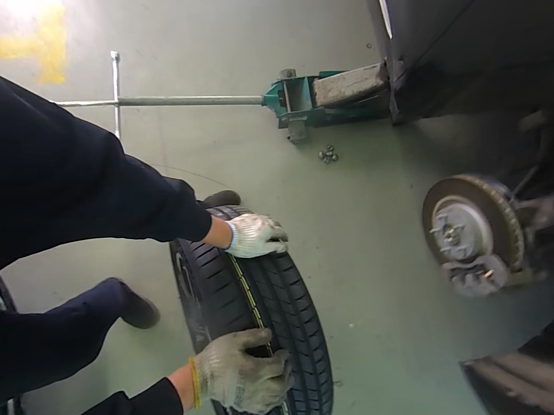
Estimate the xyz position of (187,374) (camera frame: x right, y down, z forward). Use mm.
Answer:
(-141, 263, 412)

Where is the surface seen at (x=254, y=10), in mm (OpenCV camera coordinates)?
(-138, -1224, 1621)

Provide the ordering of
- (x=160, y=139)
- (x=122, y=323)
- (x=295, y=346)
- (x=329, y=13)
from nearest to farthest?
(x=295, y=346), (x=122, y=323), (x=160, y=139), (x=329, y=13)

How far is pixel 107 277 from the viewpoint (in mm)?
1159

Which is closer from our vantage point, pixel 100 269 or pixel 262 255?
pixel 262 255

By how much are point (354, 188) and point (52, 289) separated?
1.390 meters

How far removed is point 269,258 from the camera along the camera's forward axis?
0.561 metres

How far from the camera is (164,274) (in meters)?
1.194

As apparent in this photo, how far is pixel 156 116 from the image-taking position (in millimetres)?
1278

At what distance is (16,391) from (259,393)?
520 millimetres

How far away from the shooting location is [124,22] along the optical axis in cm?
141.0

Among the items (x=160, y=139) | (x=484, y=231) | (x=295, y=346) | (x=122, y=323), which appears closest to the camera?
(x=295, y=346)

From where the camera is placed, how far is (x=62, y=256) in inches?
44.52

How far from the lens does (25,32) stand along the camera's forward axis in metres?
1.395

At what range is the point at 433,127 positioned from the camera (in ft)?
4.522

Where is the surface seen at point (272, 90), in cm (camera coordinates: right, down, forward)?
(-1.9, -50.8, 113.6)

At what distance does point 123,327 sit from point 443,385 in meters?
1.312

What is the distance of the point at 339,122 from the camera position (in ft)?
4.158

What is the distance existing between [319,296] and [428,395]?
22.02 inches

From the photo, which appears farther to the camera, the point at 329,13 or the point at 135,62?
the point at 329,13

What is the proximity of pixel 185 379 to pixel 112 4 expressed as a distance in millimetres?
1848

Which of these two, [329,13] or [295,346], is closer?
[295,346]

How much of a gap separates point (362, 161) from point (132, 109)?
1.145 m
